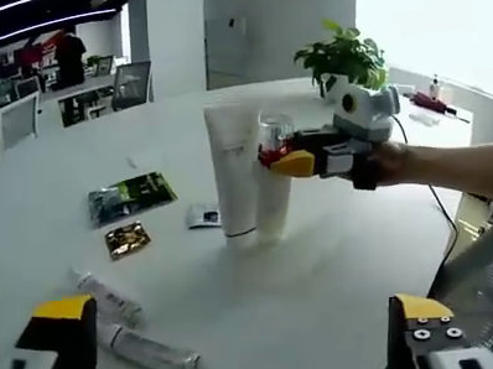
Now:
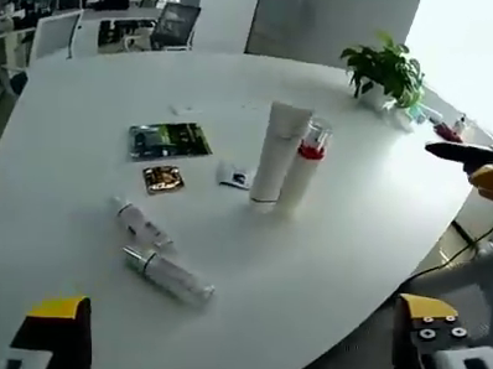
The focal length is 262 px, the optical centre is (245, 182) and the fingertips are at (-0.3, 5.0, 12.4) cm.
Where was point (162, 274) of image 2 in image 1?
[134, 351]
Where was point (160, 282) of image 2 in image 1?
[135, 359]
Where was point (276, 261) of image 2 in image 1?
[269, 301]
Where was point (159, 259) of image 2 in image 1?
[126, 334]
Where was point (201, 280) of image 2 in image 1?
[180, 351]
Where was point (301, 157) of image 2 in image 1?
[263, 166]
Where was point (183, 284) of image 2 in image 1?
[161, 358]
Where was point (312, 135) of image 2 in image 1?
[269, 135]
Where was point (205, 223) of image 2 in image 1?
[178, 278]
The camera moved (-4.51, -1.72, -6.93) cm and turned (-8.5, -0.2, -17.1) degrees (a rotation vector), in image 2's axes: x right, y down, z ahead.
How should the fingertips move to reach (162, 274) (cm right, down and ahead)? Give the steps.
Match in image 1: (134, 351)
Lens distortion: too large to triangulate
Estimated depth ≈ 27.8 cm
Right of the camera ≈ -9.5 cm
Down from the camera ≈ 10.7 cm
Offset = (right, down, depth) - fingertips = (-9.5, 10.7, 27.8) - (-0.3, 5.0, 12.4) = (-9.2, 5.7, 15.4) cm
Between the fingers? no
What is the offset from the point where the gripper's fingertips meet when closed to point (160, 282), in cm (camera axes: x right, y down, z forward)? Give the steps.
Match in image 1: (135, 359)
Lens distortion: too large to triangulate
Estimated depth ≈ 28.2 cm
Right of the camera ≈ -10.0 cm
Down from the camera ≈ 11.9 cm
Offset = (right, down, depth) - fingertips = (-10.0, 11.9, 28.2) - (-0.3, 5.0, 12.4) = (-9.7, 6.9, 15.8) cm
Between the fingers? no
